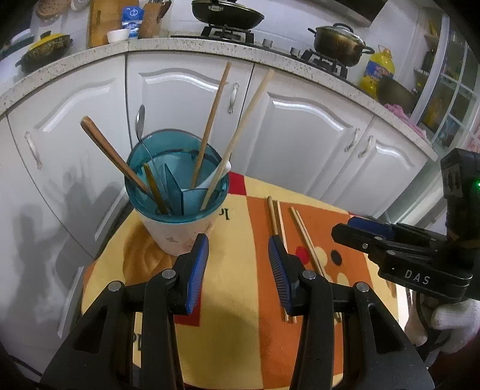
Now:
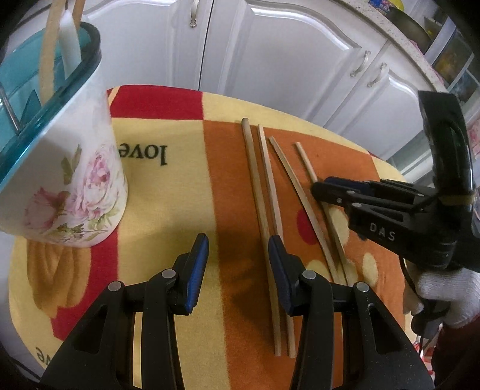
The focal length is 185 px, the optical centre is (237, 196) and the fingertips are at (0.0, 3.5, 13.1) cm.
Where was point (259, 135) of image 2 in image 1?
[277, 206]
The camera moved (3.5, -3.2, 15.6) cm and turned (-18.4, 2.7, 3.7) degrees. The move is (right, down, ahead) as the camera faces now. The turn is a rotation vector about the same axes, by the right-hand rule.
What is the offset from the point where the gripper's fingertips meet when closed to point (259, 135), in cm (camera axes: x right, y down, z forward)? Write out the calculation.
Match in image 1: (277, 206)
Lens distortion: small
Corrected for the turn = (277, 206) rotated by (18.4, -2.7, -3.7) degrees = (268, 143)
Shift in x = 268 − 259 = 9 px, too small to triangulate
Depth ≈ 19.4 cm
Right of the camera ≈ 2.4 cm
Down from the camera ≈ -6.7 cm
From the fingertips = (right, down, depth) − fingertips = (2.4, -6.7, 19.4) − (0.0, 3.5, 13.1) = (2.4, -10.2, 6.3) cm
If I closed now, would that point be between the fingertips? no
